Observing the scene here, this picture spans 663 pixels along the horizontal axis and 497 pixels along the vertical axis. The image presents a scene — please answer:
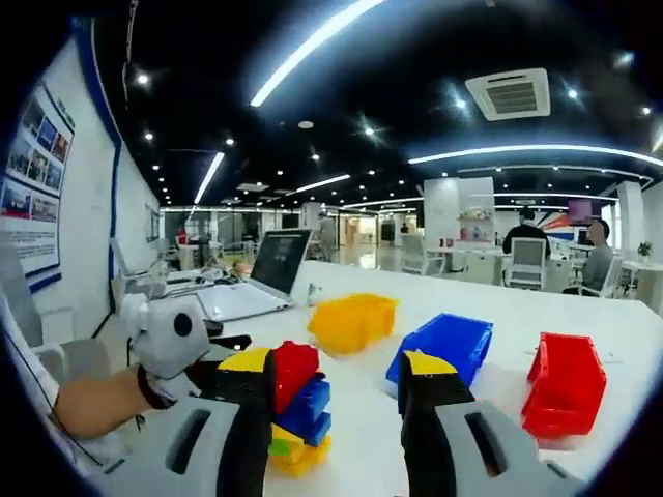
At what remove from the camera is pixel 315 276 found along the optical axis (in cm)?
115.0

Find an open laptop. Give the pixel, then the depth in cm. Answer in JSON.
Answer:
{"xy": [271, 264], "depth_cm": 78.4}

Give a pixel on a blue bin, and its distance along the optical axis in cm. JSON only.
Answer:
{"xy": [445, 342], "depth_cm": 34.7}

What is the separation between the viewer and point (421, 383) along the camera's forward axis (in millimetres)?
71

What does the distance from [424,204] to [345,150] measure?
88.97 inches

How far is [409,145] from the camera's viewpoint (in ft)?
11.38

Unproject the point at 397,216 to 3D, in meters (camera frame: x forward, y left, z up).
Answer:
(4.860, -1.413, 0.777)

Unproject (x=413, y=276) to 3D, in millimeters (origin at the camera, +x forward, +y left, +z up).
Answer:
(1118, -419, -142)

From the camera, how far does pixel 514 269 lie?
183.8cm

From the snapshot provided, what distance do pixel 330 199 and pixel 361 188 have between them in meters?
0.76

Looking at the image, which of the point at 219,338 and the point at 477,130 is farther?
the point at 477,130

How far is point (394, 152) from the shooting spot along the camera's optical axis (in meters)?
3.82

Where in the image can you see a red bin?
[566,383]

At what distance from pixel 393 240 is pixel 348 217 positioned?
1.17m

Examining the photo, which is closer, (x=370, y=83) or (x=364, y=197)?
(x=370, y=83)

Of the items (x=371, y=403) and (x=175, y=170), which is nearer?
(x=371, y=403)

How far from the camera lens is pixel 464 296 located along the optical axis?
704mm

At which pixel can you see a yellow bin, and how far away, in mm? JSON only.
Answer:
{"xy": [353, 319], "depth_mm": 392}

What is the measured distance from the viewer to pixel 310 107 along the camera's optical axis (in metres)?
2.51

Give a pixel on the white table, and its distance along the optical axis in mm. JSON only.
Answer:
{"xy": [497, 300], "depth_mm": 609}

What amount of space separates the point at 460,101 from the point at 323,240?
4.01 meters

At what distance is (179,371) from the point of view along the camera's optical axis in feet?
0.45
